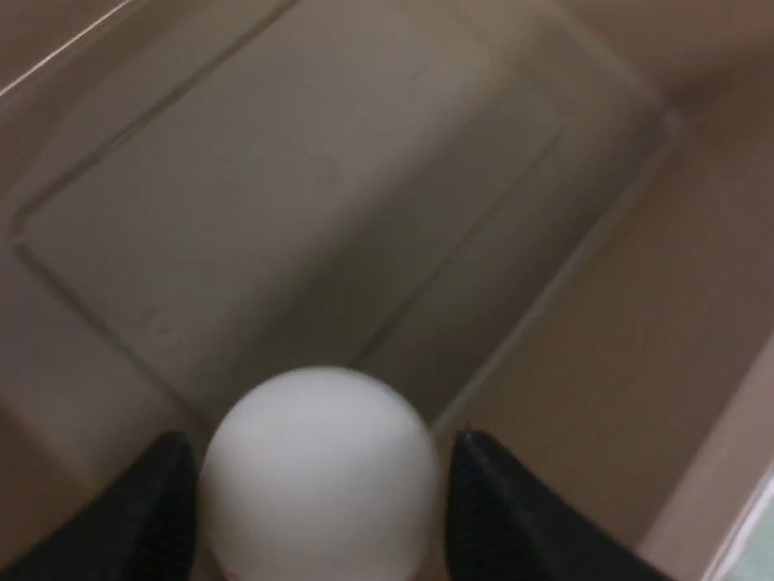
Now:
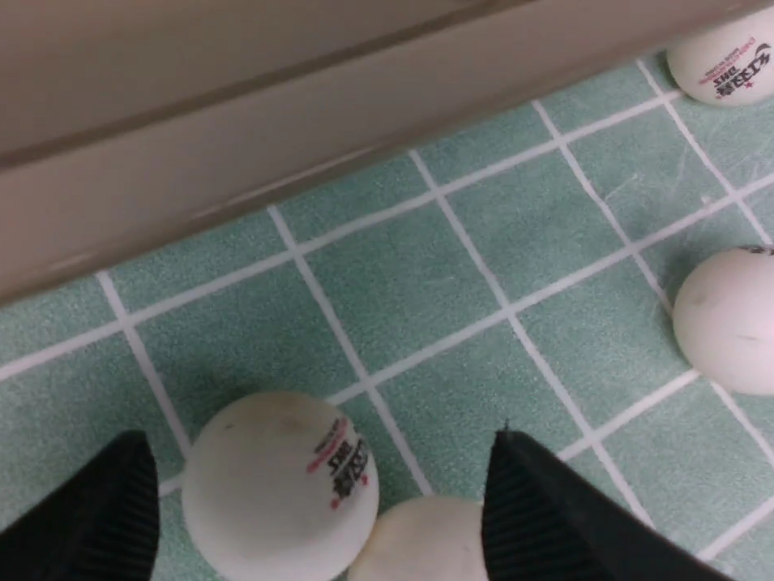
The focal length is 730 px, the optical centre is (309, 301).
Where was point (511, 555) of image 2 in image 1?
on the gripper
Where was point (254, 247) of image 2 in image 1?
hidden
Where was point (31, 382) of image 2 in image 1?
out of view
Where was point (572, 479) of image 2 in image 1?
on the gripper
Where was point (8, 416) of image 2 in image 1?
out of view
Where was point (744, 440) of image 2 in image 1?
out of view
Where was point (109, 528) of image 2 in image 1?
on the gripper
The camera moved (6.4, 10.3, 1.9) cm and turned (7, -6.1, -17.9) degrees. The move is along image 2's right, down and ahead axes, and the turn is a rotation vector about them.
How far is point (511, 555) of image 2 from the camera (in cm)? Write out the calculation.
In image 1: it moves with the camera, so can't triangulate
Depth by eye ≈ 10.5 cm
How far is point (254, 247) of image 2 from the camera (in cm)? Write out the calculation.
In image 1: hidden, so can't triangulate
Depth by eye ≈ 19.1 cm
